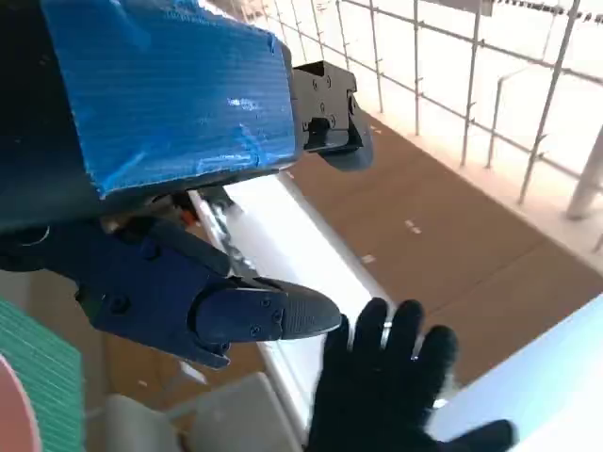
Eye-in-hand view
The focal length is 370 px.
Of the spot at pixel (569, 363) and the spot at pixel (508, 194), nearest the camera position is the spot at pixel (569, 363).
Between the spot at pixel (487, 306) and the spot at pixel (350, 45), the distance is 9.8 feet.
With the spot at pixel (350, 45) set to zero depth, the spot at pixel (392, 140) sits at -3.6 feet.
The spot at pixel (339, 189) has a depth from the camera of 8.0 feet.
